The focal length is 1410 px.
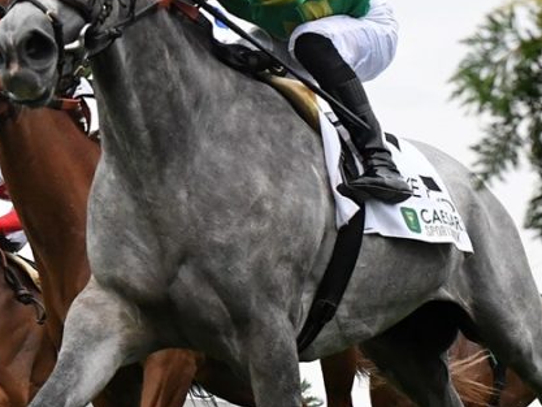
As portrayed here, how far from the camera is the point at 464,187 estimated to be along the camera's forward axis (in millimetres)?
6944

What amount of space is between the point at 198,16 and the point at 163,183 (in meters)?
0.81

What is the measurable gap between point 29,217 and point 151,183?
6.56ft

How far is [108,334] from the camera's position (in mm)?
5001

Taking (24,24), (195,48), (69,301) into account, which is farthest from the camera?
(69,301)

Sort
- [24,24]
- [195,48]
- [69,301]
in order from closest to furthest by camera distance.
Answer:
1. [24,24]
2. [195,48]
3. [69,301]

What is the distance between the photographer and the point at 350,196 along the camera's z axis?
18.5 ft

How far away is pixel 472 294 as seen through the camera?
6736 mm

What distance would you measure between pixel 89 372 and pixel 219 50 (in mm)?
1401

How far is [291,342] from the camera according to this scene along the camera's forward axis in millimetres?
5135

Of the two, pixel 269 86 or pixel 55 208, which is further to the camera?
pixel 55 208

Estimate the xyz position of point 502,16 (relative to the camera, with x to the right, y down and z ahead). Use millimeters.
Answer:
(346, -280, 2115)

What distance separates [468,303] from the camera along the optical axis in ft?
22.0

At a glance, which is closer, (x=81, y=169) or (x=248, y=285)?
(x=248, y=285)

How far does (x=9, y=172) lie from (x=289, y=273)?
2198 millimetres

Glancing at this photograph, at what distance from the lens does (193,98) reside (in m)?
5.24

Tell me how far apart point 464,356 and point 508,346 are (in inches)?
156

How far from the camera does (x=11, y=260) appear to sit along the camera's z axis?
372 inches

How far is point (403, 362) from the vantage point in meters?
6.89

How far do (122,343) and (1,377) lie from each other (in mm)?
4200

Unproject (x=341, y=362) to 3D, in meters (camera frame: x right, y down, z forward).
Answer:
(0.41, 0.93, 8.32)

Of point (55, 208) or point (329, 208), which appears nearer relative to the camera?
point (329, 208)

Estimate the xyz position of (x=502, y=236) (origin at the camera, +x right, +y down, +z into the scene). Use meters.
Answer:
(1.14, 0.16, 6.99)
